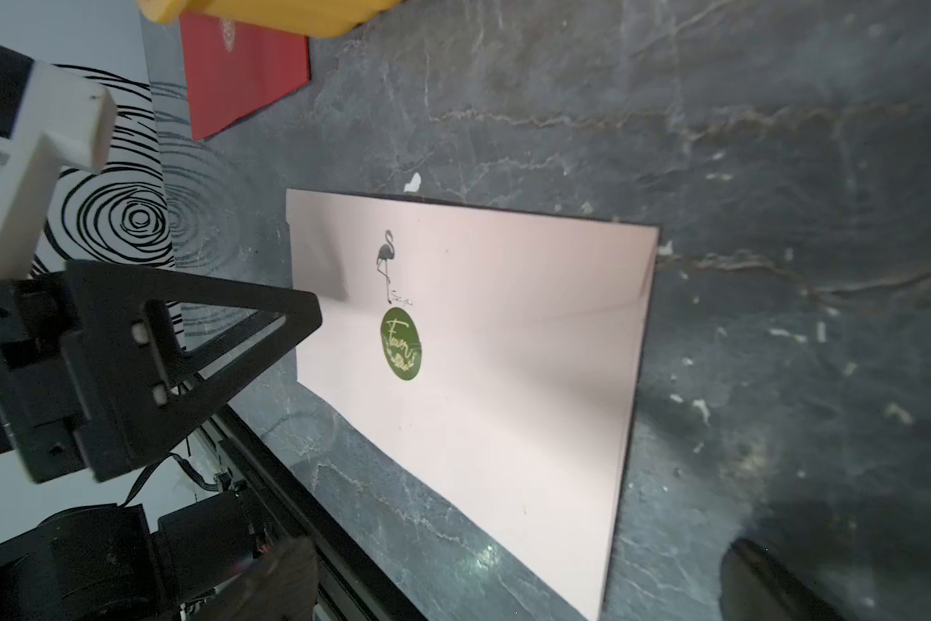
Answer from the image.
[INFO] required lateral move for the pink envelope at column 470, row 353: Left
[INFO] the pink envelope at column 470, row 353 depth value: 15.5 cm
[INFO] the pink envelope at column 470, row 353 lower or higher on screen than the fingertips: Higher
